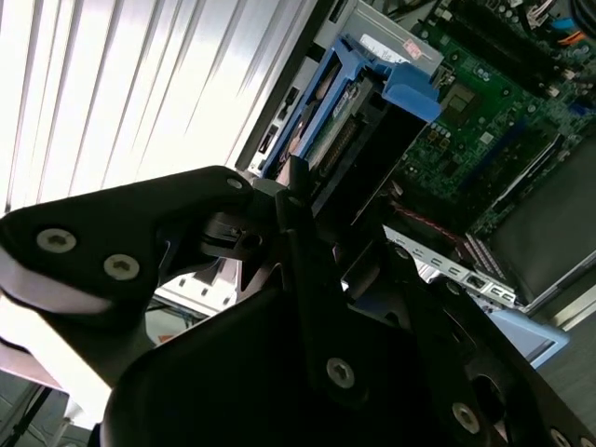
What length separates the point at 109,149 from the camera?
490 millimetres

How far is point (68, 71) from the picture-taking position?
439 mm

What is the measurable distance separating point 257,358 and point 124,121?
1.573 feet

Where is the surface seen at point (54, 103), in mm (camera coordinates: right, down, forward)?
(-306, -148, 460)

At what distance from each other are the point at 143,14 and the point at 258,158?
244 millimetres

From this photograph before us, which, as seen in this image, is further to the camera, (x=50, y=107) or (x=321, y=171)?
(x=50, y=107)

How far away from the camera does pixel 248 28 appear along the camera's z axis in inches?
16.12

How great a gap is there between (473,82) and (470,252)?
0.641ft

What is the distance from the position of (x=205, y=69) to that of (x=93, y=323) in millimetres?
422

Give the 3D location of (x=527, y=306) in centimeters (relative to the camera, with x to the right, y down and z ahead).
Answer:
(24.3, 9.0, 38.5)

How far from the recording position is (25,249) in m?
0.064

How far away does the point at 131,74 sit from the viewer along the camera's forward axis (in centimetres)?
43.9

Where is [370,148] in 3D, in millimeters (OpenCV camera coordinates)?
(26, -26, 132)

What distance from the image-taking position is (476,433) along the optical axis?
66mm

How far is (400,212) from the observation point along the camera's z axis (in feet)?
1.140

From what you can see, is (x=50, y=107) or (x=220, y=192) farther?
(x=50, y=107)

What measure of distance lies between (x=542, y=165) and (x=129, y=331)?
1.443ft

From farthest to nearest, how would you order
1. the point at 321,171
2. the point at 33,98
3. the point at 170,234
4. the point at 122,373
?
the point at 33,98
the point at 321,171
the point at 170,234
the point at 122,373

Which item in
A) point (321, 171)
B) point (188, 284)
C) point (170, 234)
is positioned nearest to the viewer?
point (170, 234)

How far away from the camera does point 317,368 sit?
64 millimetres

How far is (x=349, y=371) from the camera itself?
0.220ft

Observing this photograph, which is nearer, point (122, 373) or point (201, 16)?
point (122, 373)

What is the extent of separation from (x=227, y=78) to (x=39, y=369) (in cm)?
41.3
